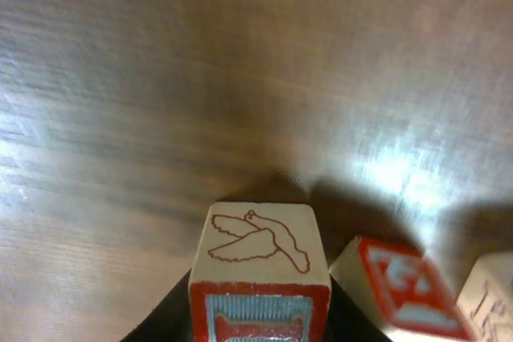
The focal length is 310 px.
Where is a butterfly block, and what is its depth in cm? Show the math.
Location: (260, 280)
Edges: (191, 272), (327, 272)
Span in the image = 327 - 191 = 136 px
Actual span ≈ 3.1 cm
Distance = focal length × actual span / span in the image = 310 × 3.1 / 136 = 7.1 cm
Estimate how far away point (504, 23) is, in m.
0.064
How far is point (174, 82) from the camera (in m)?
0.071
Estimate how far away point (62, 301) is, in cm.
11.9
